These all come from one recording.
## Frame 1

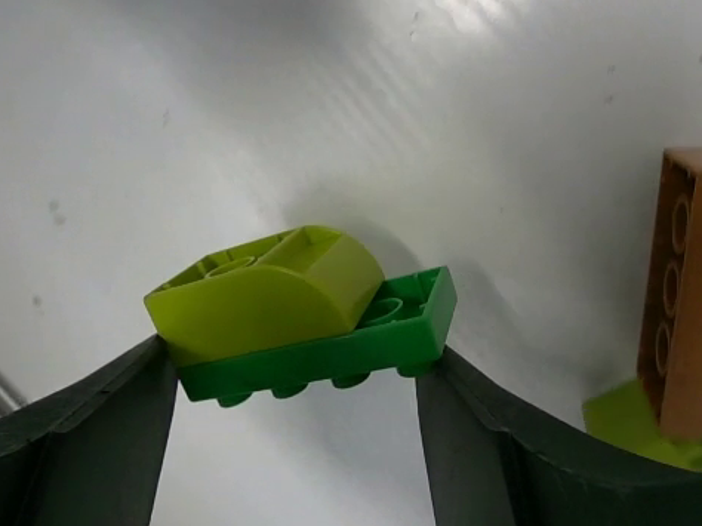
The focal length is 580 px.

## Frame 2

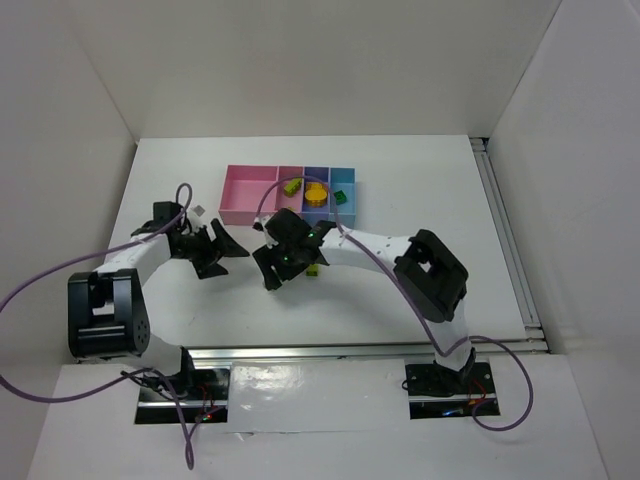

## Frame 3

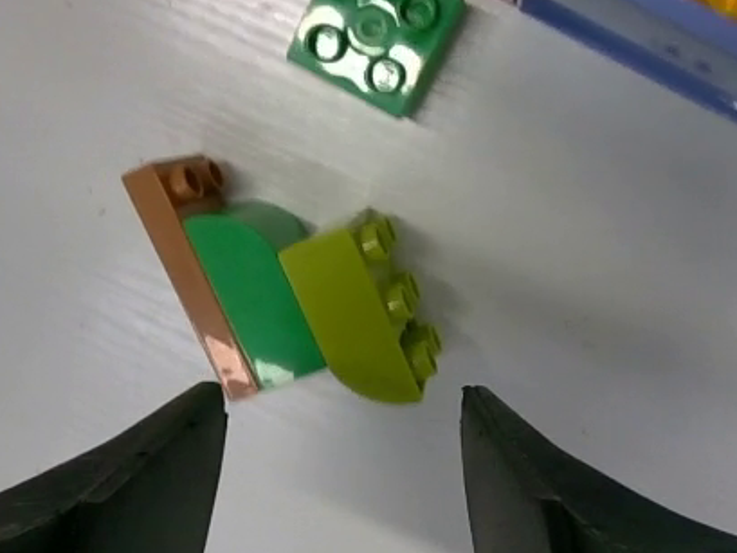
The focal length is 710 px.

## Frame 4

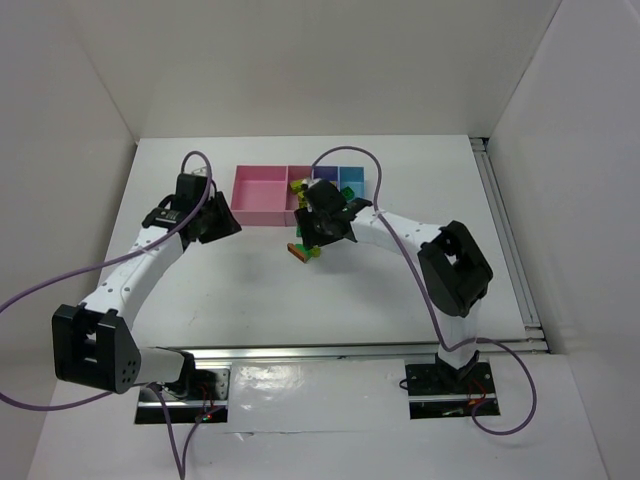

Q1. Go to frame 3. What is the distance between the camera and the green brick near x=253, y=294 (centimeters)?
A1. Around 17.5 centimeters.

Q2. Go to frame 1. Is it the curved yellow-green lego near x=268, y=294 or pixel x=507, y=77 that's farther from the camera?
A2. My answer is pixel x=507, y=77.

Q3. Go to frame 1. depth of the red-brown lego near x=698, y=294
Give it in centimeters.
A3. 12.8 centimeters from the camera.

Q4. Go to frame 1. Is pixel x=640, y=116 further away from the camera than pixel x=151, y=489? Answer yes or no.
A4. yes

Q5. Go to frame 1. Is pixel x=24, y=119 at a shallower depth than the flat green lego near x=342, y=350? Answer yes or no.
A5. no

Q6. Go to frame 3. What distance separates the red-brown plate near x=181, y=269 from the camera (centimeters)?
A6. Close to 17.7 centimeters.

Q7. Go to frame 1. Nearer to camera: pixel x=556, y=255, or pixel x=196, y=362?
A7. That's pixel x=196, y=362.

